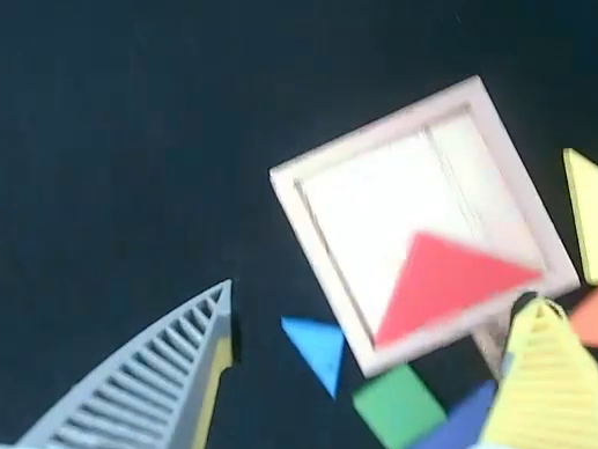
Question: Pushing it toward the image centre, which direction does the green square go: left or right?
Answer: Left

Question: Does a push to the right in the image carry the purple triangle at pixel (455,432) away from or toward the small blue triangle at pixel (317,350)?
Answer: Away from

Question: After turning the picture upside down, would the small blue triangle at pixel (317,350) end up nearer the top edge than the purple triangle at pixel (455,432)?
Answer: No

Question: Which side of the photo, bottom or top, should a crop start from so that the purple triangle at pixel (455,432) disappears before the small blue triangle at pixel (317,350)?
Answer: Bottom

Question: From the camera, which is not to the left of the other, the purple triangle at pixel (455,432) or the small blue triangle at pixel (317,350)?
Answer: The purple triangle

